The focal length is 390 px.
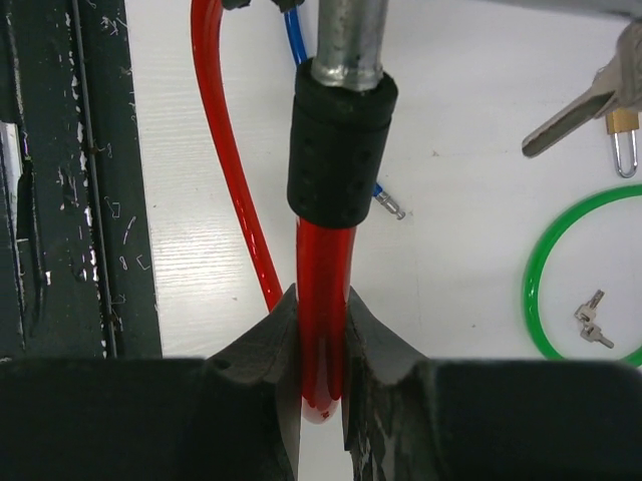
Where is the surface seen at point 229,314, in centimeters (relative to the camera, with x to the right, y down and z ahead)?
(-8.5, 6.2, 35.1)

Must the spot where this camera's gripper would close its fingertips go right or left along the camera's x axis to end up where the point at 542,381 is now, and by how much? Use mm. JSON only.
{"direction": "right", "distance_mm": 19}

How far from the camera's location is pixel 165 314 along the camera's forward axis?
0.343 metres

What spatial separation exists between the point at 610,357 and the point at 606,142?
0.227 metres

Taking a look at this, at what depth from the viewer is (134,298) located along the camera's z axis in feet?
1.137

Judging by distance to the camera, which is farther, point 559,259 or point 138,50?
point 559,259

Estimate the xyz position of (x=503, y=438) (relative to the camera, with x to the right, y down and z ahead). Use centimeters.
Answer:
(1.4, 1.5, 3.0)

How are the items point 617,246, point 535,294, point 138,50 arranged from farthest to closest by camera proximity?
point 617,246 → point 535,294 → point 138,50

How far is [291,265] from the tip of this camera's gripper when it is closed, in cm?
21.1

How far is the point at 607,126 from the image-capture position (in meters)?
0.401

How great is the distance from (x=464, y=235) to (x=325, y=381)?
306 mm

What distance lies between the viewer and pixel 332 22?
0.180 ft

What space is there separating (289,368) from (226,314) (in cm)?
29.0

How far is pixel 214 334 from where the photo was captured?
1.149ft

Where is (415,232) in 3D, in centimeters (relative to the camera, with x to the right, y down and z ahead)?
(8.7, -1.2, 37.5)

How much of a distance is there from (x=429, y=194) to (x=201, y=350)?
0.838ft

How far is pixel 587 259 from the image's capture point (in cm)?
40.6

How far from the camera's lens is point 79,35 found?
1.084 ft

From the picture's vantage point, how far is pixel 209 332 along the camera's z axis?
0.350 m

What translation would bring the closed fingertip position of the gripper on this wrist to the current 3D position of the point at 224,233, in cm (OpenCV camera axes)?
(-8.8, -2.8, 19.9)

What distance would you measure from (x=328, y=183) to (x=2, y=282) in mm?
366

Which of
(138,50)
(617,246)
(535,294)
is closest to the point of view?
(138,50)

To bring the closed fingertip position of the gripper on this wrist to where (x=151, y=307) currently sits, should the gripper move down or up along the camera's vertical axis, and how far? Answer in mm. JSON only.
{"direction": "down", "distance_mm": 37}

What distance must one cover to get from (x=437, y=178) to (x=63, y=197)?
1.090 feet

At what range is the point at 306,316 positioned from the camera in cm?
10.0

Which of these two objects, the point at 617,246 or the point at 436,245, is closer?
the point at 436,245

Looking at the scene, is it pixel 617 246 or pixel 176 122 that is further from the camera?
pixel 617 246
